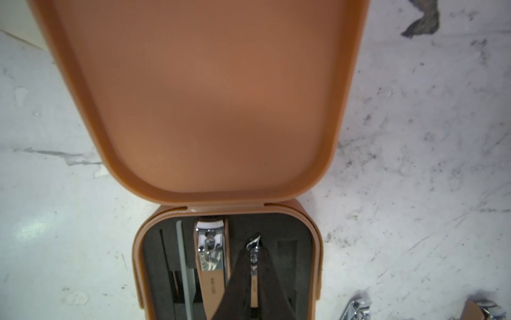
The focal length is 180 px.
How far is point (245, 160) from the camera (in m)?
0.088
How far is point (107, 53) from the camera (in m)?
0.071
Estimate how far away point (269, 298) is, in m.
0.063
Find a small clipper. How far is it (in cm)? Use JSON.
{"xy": [210, 230], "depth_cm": 9.9}
